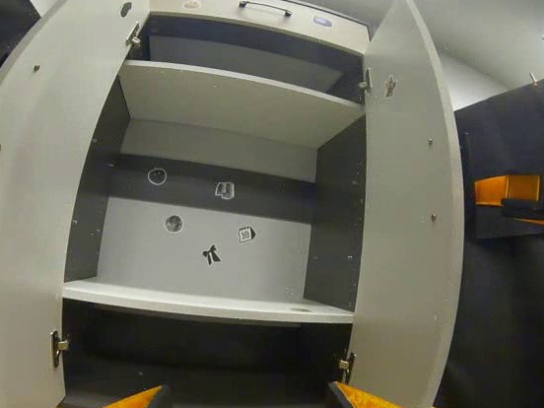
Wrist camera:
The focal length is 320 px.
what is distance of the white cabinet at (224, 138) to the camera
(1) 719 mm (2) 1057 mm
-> 1
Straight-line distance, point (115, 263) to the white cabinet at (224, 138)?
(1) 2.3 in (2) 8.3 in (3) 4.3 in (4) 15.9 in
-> 4
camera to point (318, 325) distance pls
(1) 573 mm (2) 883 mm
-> 1
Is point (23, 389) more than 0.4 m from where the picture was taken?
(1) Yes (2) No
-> 2
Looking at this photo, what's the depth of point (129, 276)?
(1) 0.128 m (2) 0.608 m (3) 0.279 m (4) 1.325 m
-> 2
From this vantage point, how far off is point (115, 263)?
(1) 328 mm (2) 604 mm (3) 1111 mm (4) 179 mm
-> 2
